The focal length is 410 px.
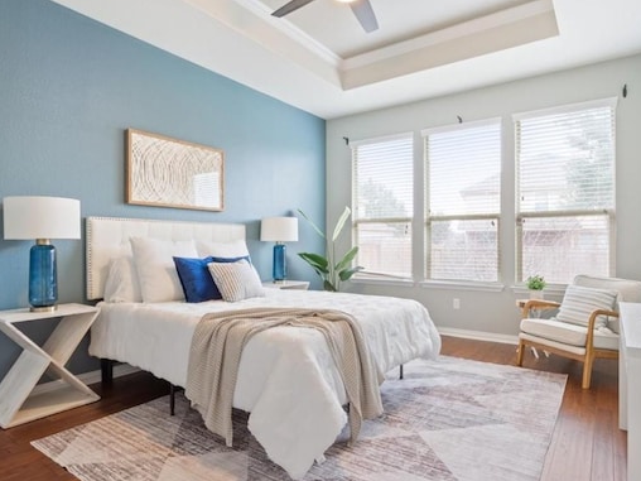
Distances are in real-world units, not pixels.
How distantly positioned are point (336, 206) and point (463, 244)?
193 centimetres

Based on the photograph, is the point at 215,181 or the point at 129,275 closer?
the point at 129,275

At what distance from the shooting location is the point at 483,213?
185 inches

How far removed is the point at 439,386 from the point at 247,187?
2980 mm

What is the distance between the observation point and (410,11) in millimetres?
3788

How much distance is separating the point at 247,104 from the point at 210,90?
1.78 ft

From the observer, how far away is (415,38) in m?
4.25

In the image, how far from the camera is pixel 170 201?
3904mm

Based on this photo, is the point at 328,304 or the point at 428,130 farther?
the point at 428,130

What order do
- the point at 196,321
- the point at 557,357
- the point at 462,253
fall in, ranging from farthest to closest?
the point at 462,253 > the point at 557,357 > the point at 196,321

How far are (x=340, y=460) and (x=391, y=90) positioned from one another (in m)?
4.05

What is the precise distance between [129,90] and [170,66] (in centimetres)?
52

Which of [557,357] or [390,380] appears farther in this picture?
[557,357]

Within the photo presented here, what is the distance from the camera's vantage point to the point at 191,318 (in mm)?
2537

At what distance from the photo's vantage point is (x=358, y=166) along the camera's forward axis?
576 centimetres

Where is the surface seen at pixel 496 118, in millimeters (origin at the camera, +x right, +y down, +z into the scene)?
(2002, -1387, 4583)

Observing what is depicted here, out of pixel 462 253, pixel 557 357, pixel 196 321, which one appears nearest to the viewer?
pixel 196 321

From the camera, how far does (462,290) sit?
4805mm

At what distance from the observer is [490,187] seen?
4671 mm

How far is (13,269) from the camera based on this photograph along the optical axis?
2.95 m

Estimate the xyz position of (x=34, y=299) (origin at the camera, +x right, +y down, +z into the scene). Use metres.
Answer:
(-1.91, 0.40, 2.77)

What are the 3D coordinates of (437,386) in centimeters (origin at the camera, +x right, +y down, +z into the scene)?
(91, 114, 312)

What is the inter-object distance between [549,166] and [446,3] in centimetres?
198
